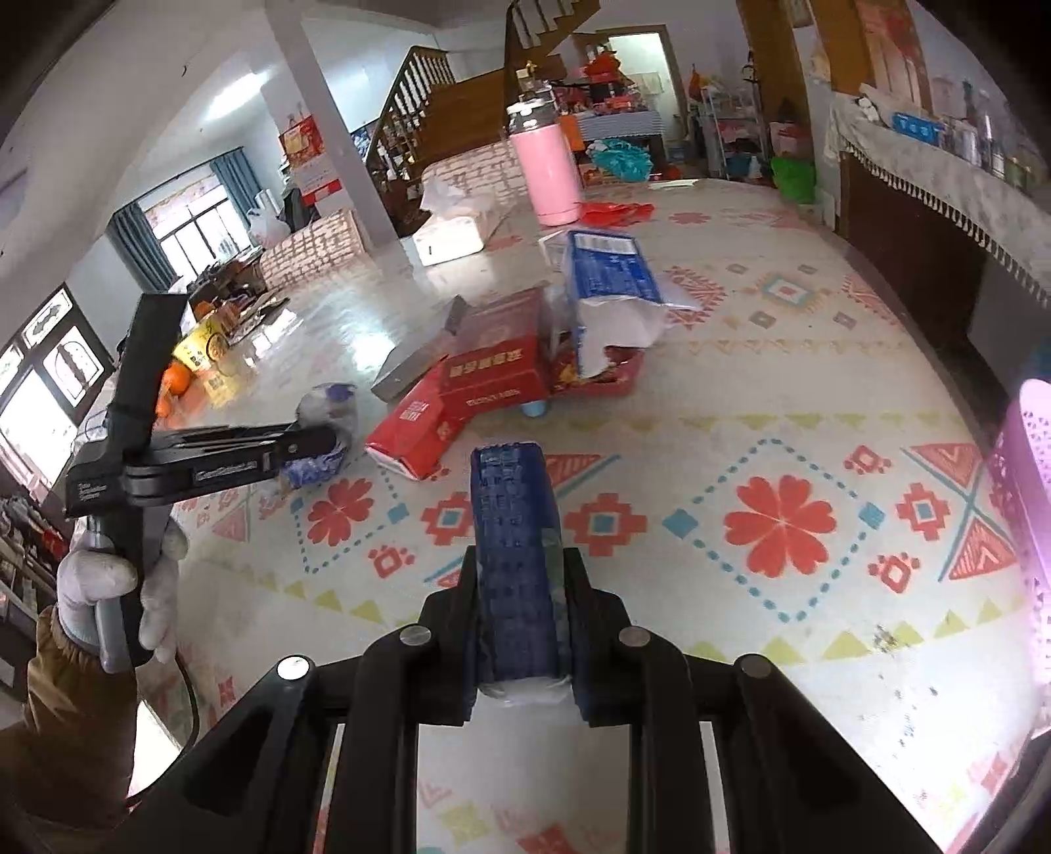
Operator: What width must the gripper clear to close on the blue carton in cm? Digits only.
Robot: 2.2
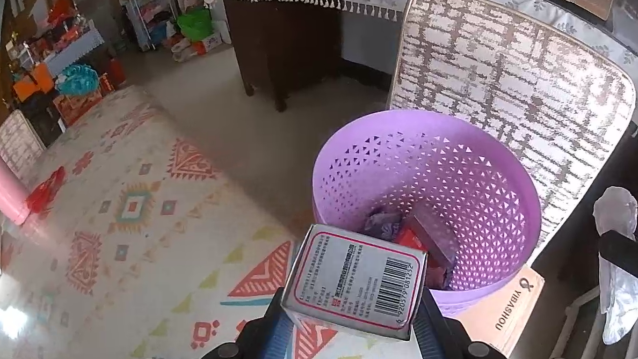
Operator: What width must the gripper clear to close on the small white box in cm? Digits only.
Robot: 4.6
